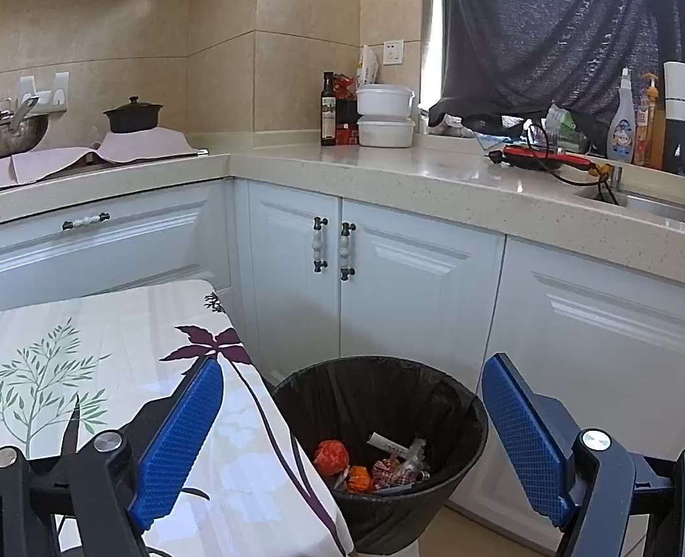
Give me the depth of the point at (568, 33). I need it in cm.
83.9
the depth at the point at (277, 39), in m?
1.032
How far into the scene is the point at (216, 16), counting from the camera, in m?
1.088
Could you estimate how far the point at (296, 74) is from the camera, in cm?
111.8
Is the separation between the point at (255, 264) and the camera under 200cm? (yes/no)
Yes
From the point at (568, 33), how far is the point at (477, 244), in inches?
32.0
